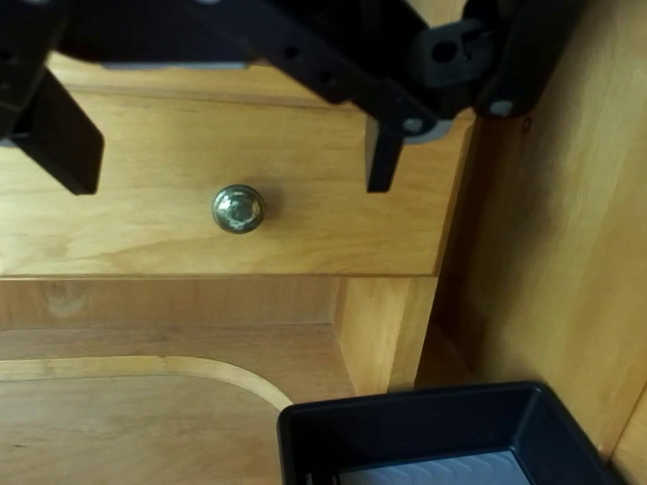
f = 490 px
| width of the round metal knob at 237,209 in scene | 2 cm |
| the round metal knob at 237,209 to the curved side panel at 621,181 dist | 20 cm |
